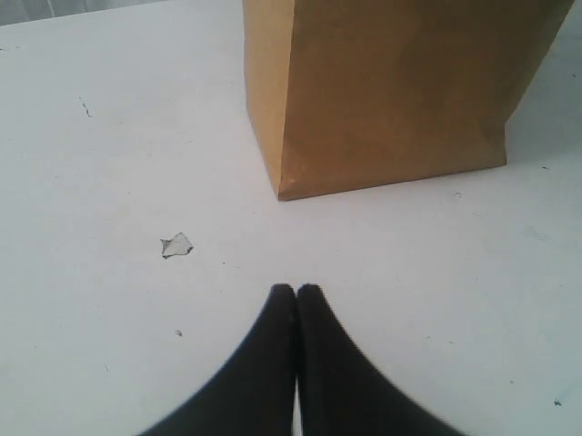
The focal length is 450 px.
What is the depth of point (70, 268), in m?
0.29
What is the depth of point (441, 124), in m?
0.33
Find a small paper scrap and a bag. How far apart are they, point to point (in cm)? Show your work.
Small paper scrap: at (178, 245), depth ~ 30.7 cm
Bag: at (370, 93), depth ~ 29.8 cm
Gap across the image ~ 16.5 cm
Depth gap = 30.7 - 29.8 = 0.9 cm
Distance = sqrt(gap across the image**2 + depth gap**2) = sqrt(16.5**2 + 0.9**2) = 16.5 cm
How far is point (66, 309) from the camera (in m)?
0.27
